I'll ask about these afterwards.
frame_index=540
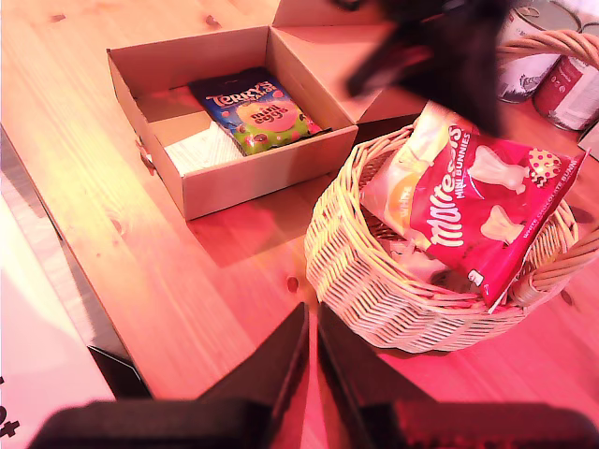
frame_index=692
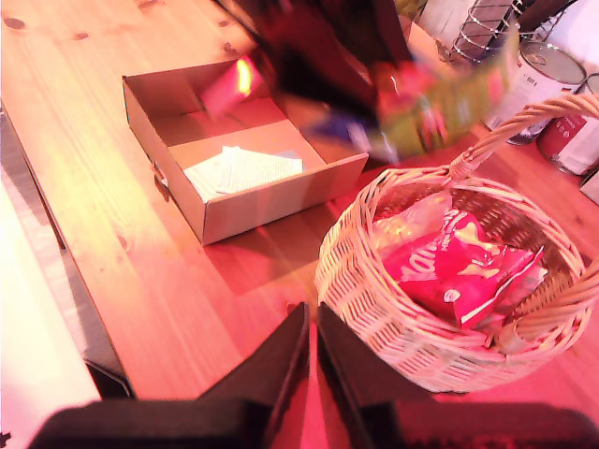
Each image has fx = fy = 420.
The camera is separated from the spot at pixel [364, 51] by 24 cm.
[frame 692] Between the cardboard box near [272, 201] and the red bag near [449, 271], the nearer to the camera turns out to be the red bag.
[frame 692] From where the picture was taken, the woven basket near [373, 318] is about 30 cm away.
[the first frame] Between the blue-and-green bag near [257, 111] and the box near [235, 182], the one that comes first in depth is the box.
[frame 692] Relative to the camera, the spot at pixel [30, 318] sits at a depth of 34 cm.
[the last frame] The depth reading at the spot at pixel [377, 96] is 23 cm.
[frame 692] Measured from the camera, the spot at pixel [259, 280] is 42 cm away.
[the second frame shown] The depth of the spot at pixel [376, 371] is 9 cm.
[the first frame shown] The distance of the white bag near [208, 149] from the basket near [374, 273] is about 28 cm.
